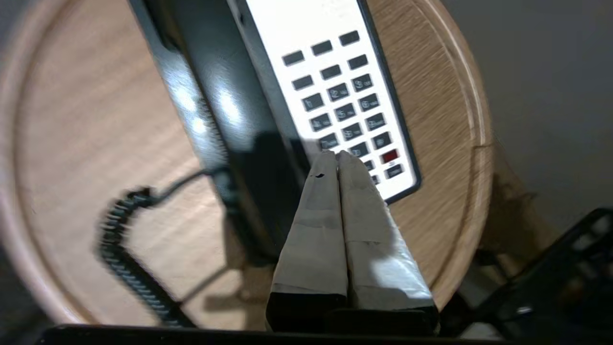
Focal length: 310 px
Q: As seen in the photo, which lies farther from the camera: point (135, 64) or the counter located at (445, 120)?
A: counter located at (445, 120)
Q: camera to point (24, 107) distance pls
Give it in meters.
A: 0.232
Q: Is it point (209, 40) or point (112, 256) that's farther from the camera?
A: point (112, 256)
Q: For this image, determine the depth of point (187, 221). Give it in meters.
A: 0.257
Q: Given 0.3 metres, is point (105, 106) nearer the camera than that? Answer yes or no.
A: yes
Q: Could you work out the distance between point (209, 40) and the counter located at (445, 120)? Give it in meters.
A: 0.238
